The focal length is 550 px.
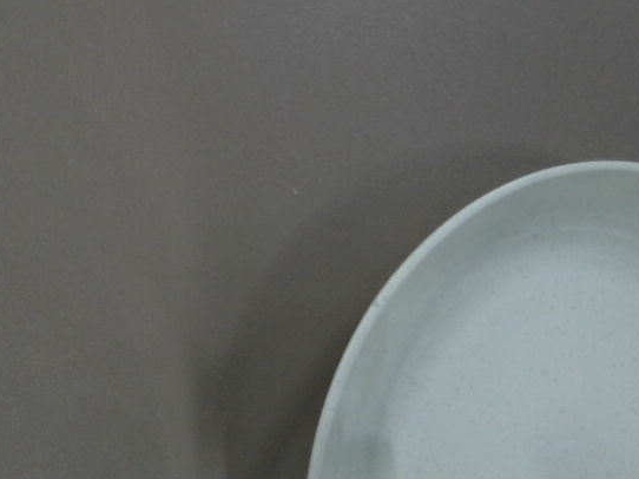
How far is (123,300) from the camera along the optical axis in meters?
0.158

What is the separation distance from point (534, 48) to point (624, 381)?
120 mm

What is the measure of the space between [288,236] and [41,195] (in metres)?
0.072

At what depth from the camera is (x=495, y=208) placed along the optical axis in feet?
0.531

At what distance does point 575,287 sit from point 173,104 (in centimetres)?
14.4

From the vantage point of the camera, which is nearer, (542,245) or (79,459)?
(79,459)

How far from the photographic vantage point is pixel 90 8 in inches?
6.41

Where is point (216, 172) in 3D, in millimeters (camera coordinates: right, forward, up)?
(-32, 167, 20)

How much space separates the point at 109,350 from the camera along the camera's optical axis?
0.156 m

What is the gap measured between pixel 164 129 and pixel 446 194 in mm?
93

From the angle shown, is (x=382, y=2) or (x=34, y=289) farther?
(x=382, y=2)

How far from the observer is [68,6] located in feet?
0.529

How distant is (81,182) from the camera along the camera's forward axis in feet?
0.518

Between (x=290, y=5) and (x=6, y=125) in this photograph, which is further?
(x=290, y=5)

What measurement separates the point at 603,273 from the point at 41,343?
179 mm

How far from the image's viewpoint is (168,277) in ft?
0.528

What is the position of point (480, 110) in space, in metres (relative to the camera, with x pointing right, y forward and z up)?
(0.056, 0.191, 0.045)

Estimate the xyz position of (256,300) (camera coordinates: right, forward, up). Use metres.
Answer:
(-0.019, 0.167, -0.018)

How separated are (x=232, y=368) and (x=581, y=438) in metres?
0.117

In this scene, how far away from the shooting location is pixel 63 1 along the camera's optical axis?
0.161 metres

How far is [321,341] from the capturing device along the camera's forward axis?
0.559 ft
